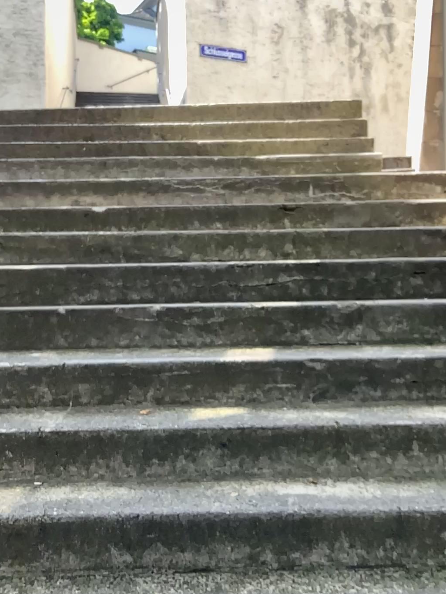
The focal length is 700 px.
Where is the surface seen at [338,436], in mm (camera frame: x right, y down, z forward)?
(343, 414, 2068)

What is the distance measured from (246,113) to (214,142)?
553 millimetres

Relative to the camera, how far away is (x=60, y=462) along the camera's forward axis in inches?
80.4

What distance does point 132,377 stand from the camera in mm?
2405

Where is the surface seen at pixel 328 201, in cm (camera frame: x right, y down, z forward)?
(54, -49, 361)

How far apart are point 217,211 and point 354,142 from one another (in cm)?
143

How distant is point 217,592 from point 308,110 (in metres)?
3.86

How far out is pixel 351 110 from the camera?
4825mm

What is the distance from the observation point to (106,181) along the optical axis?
3.92 meters

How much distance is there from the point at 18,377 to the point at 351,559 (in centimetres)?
130

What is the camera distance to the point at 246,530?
1.75m

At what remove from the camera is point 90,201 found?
369 centimetres

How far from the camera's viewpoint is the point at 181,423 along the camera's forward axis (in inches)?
83.8

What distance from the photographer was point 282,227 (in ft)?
11.0

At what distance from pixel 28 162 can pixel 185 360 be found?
7.48 ft

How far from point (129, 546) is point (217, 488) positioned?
0.95 ft

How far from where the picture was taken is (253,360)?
2.47 m

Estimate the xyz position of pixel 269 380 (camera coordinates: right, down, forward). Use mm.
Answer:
(159, 284, 2370)
